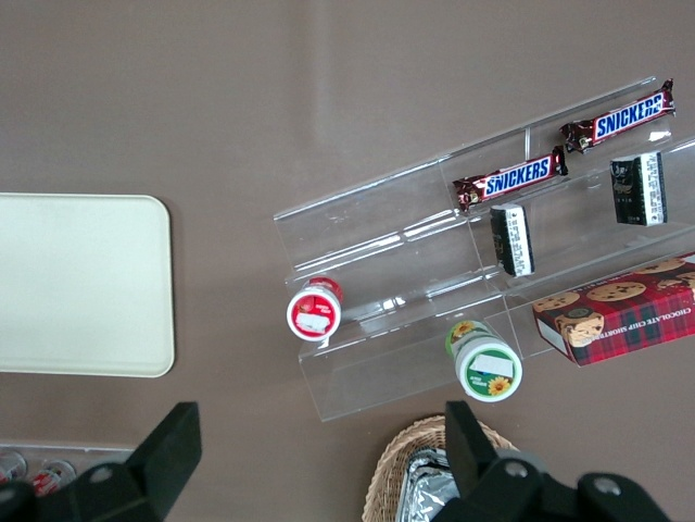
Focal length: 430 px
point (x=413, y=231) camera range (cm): 57
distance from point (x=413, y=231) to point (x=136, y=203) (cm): 38
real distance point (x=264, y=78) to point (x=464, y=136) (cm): 27
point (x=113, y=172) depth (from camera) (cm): 59
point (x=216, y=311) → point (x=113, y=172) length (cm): 23
